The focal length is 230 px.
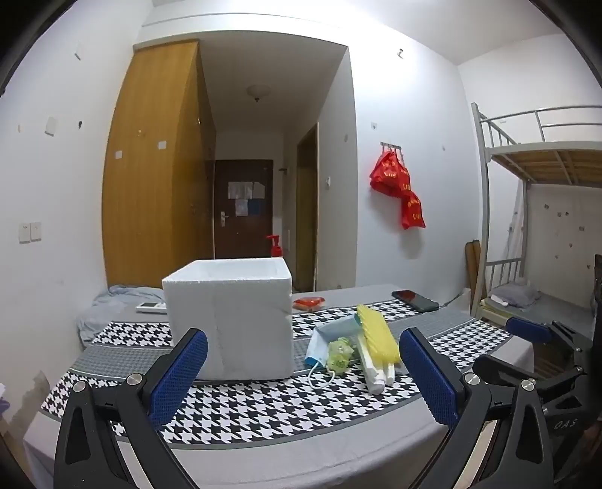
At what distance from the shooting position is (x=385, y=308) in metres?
0.606

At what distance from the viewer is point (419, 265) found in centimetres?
179.7

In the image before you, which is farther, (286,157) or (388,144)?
(286,157)

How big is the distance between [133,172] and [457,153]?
2805 mm

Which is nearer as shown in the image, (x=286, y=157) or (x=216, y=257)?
(x=286, y=157)

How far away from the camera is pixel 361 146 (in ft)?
4.869

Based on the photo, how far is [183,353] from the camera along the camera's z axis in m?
0.085

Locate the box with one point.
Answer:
(230,320)

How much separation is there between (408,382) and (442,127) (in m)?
2.346

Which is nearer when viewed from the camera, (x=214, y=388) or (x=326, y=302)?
(x=214, y=388)

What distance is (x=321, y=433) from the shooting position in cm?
21.5

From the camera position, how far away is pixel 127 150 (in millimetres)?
1126

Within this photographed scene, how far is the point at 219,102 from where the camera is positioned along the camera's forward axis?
7.674ft

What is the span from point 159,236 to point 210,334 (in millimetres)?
1348

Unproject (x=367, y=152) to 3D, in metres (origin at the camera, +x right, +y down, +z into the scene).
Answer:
(0.466, -0.790, 1.503)

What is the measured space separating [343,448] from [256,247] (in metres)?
3.962

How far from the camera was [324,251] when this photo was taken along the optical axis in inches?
87.34

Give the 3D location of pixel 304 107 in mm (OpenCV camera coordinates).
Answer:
(16, -2034, 2563)
